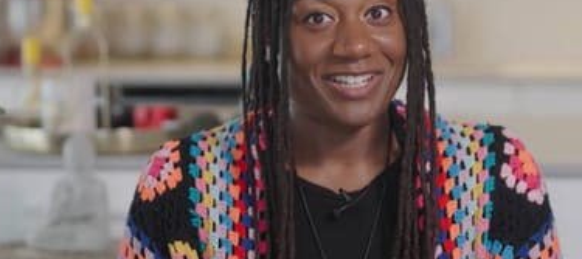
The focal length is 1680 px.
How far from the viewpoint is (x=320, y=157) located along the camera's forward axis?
1859 millimetres

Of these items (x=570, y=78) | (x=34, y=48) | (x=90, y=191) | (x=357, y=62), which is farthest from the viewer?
(x=570, y=78)

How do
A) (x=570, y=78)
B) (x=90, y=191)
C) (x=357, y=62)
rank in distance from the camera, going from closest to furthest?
(x=357, y=62) < (x=90, y=191) < (x=570, y=78)

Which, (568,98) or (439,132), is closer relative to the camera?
(439,132)

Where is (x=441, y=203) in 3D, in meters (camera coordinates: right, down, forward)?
(0.17, 0.08, 1.85)

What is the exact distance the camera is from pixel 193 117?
3370 mm

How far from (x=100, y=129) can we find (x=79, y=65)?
8.30 ft

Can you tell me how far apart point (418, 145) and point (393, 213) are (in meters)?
0.08

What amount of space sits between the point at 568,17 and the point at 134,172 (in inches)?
112

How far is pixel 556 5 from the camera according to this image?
563cm

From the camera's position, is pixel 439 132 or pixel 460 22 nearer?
pixel 439 132

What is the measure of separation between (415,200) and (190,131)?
1.49 metres

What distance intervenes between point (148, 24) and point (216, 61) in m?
0.30

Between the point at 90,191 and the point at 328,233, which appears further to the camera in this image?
the point at 90,191

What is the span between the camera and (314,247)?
1827 millimetres

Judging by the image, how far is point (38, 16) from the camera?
593cm

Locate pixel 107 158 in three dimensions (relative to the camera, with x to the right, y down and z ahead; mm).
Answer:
(-340, 55, 3126)

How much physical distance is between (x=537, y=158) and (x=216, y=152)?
1.10 m

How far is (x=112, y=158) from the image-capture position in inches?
123

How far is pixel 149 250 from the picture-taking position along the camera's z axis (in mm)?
1858

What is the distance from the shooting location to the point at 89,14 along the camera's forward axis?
10.7ft

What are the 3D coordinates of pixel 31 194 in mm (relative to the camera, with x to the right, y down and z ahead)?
(-481, 121, 3128)

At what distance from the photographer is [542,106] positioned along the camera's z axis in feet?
16.3
